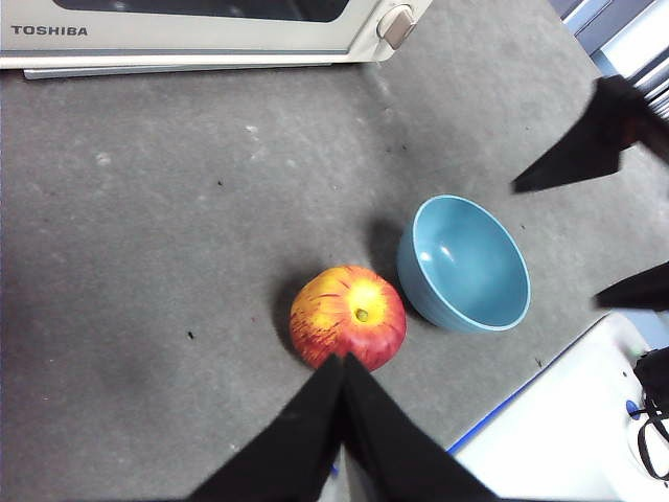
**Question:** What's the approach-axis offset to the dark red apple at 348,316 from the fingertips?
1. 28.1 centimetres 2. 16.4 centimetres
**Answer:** 2

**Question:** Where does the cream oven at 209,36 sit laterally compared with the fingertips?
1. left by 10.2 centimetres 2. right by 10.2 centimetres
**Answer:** 1

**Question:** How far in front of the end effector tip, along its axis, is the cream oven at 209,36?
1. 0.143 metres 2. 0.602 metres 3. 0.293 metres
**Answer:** 3

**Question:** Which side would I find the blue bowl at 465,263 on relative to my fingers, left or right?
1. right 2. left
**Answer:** 1

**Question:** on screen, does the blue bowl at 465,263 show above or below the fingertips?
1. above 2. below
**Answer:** 1

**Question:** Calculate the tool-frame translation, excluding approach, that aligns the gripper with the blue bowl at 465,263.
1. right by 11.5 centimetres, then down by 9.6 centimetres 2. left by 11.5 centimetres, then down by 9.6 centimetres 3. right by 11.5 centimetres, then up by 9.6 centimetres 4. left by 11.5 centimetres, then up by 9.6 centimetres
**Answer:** 1

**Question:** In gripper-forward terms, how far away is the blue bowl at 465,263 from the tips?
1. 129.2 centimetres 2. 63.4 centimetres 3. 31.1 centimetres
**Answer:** 3

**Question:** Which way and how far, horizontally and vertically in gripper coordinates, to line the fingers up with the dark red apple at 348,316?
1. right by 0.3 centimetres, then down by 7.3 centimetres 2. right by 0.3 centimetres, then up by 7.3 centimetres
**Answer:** 1

